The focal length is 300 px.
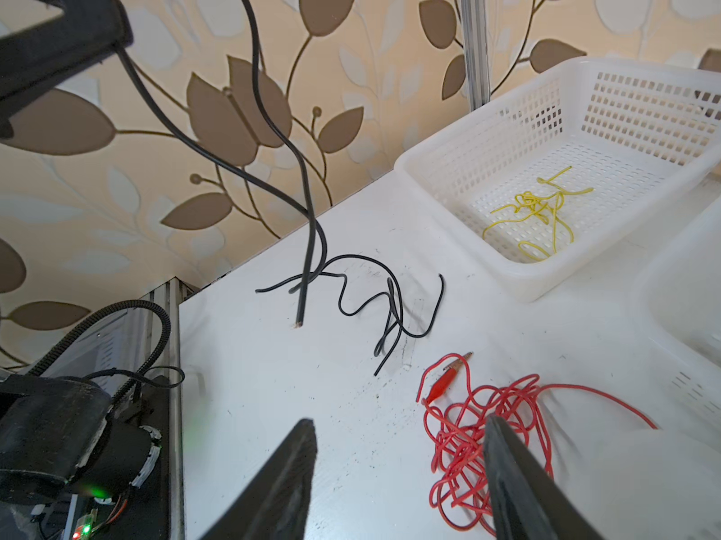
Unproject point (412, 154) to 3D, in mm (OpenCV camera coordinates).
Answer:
(75, -151, 409)

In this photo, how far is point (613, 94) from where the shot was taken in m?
0.38

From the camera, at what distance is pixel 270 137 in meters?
0.55

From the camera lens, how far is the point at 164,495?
1.142 feet

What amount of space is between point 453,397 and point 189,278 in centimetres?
54.8

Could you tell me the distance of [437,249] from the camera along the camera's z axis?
0.43 m

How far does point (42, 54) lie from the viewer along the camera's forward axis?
123 mm

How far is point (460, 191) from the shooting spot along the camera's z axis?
0.45m

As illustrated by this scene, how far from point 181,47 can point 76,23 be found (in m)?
0.41

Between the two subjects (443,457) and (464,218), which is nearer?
(443,457)

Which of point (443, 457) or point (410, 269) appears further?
point (410, 269)

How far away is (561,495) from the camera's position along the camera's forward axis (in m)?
0.06

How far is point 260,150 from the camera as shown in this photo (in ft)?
1.84

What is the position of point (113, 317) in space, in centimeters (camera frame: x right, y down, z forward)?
(-42.9, 7.7, 60.1)

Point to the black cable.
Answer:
[367, 299]

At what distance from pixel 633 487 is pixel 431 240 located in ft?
1.05

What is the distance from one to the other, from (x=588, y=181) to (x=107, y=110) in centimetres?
67.5

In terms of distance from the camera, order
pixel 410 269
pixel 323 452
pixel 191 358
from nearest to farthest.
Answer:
pixel 323 452
pixel 410 269
pixel 191 358
